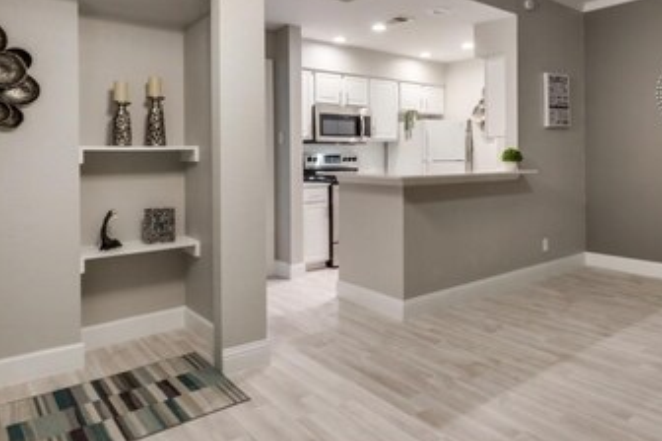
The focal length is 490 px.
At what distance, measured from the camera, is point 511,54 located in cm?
400

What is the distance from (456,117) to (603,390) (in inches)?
179

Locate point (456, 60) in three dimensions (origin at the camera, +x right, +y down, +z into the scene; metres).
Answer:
(1.69, -2.15, 6.09)

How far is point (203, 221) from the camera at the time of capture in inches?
127

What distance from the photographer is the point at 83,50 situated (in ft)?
10.4

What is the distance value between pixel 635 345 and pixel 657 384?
0.52m

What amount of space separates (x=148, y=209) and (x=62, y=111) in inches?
32.3

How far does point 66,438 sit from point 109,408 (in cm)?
24

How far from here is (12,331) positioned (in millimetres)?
3011

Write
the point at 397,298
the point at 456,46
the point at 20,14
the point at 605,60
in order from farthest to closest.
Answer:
the point at 456,46 → the point at 605,60 → the point at 397,298 → the point at 20,14

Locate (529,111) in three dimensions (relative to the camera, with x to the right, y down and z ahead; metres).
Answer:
(1.83, -1.01, 4.16)

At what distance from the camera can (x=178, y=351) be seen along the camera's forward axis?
3.33m

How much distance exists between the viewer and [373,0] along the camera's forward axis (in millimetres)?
3643

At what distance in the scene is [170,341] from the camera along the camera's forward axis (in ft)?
11.5

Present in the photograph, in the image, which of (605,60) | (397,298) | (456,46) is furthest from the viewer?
(456,46)

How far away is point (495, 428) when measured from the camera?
2.22m

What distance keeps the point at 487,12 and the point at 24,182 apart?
3.52 m

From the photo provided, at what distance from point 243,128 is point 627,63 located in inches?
149

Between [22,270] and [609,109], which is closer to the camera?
[22,270]

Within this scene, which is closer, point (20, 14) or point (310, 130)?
point (20, 14)

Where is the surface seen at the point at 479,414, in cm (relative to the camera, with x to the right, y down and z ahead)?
(72, 89, 234)

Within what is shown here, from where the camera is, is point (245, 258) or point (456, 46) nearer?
point (245, 258)

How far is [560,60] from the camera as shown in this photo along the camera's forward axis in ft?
14.3
